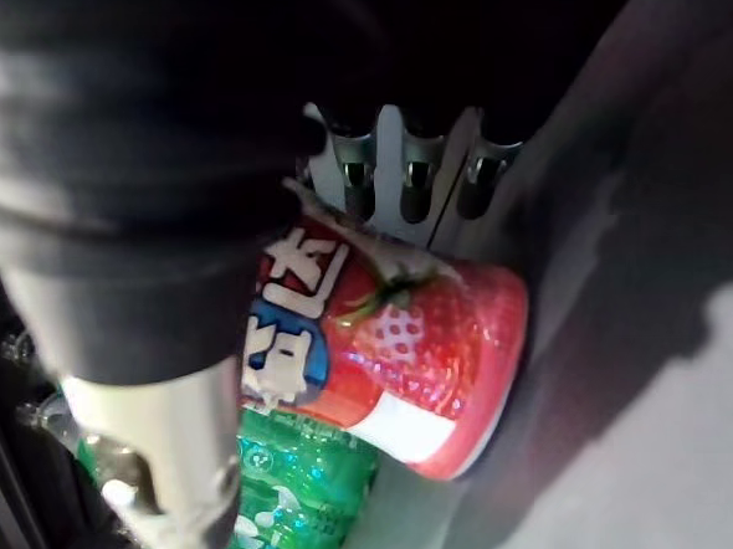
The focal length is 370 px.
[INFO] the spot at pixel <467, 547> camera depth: 9.4 centimetres
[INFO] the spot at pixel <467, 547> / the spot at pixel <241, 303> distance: 8.7 centimetres
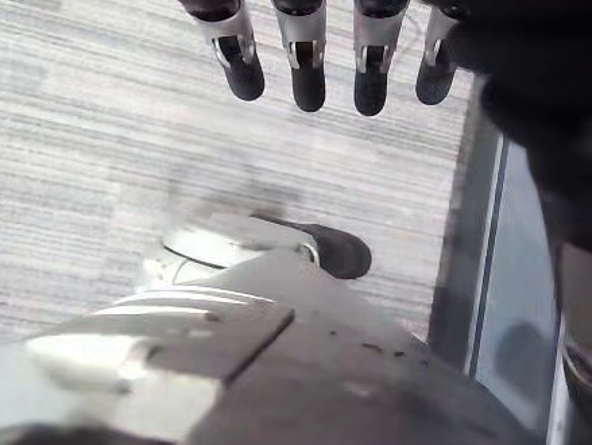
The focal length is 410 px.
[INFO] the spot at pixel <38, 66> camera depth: 54.8 centimetres
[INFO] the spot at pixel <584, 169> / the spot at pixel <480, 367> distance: 44.4 centimetres
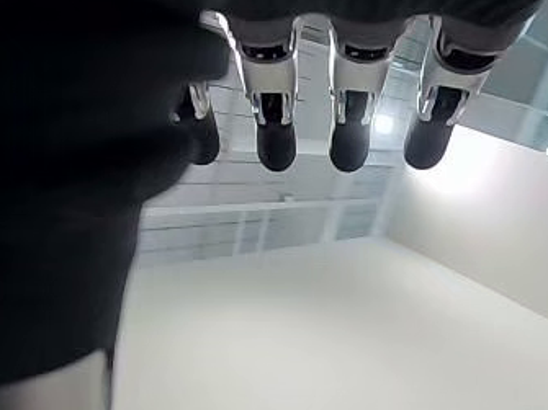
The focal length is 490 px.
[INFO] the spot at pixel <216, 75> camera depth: 6.7 centimetres
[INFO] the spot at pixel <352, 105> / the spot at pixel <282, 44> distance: 4.2 centimetres
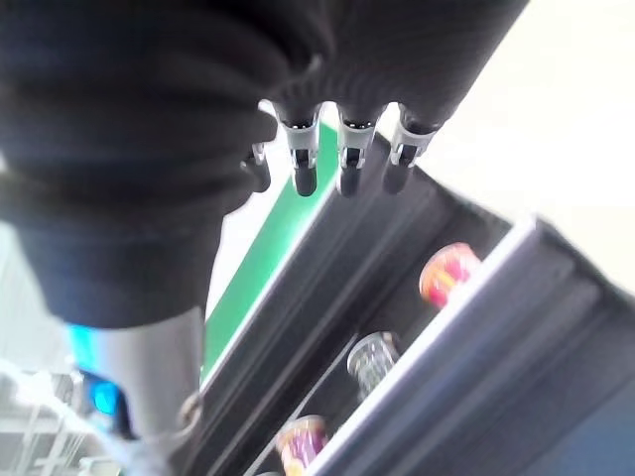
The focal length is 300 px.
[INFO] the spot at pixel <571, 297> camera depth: 23.4 centimetres
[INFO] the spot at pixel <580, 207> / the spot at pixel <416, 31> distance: 32.8 centimetres
